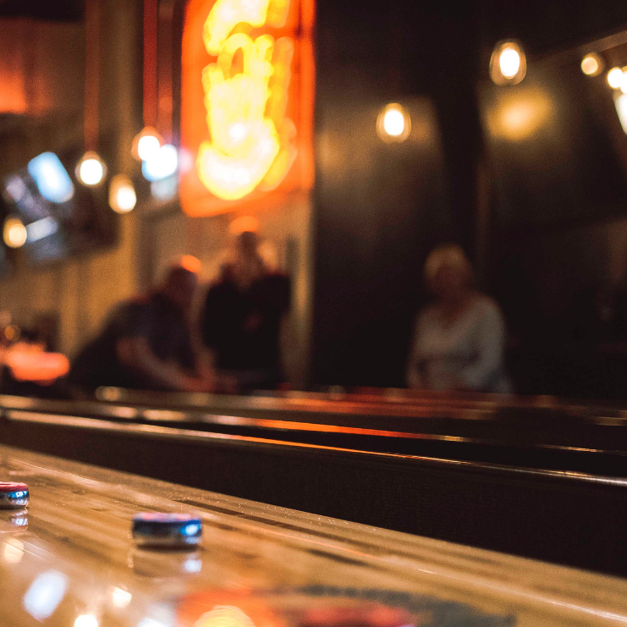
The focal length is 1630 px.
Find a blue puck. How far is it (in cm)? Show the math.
Pixel: (166, 529)
Edge pixels: (131, 527), (200, 531)
Span in the image = √((200 - 131)² + (531 - 527)²) = 69 px
Physical span ≈ 5.9 cm
Depth = focal length · physical span / span in the image = 1630 · 5.9 / 69 = 139.4 cm
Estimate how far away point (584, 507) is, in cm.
148.1
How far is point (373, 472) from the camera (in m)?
1.64
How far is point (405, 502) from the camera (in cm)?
160.9
